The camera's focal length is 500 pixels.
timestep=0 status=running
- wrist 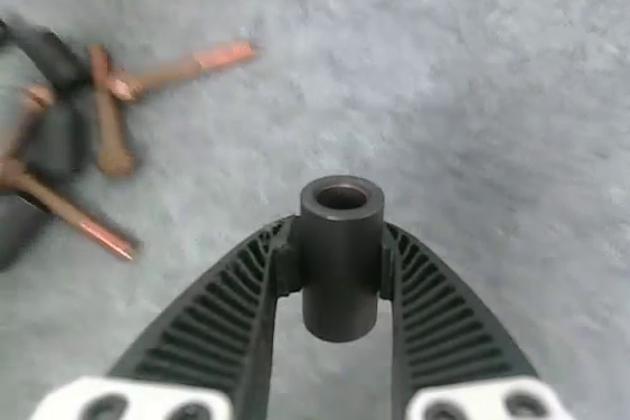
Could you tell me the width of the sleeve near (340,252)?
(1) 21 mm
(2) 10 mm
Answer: (1) 21 mm
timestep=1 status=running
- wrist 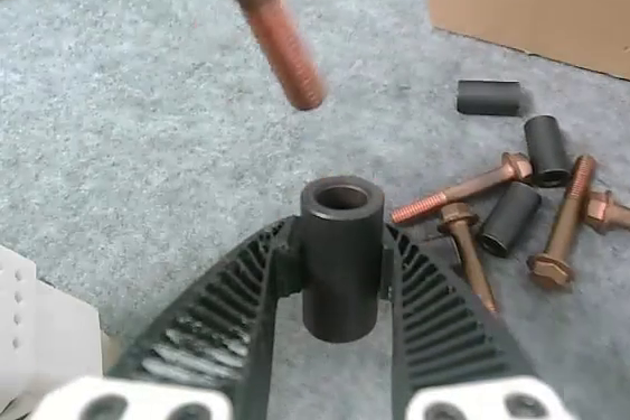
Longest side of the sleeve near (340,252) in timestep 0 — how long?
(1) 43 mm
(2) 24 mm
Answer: (1) 43 mm
